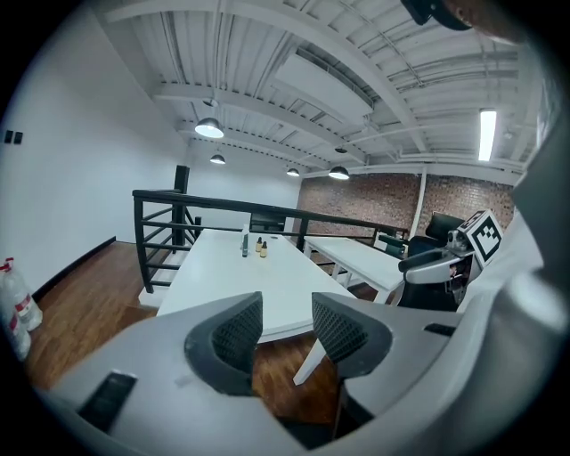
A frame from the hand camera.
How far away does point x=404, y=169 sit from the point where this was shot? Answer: 266.7 centimetres
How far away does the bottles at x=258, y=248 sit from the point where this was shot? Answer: 70.5 centimetres
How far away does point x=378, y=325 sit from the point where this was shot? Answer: 5.2 centimetres
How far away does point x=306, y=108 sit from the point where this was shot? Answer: 227.0 centimetres
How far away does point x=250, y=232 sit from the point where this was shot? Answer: 102.7 centimetres
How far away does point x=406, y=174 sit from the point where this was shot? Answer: 275.6 centimetres
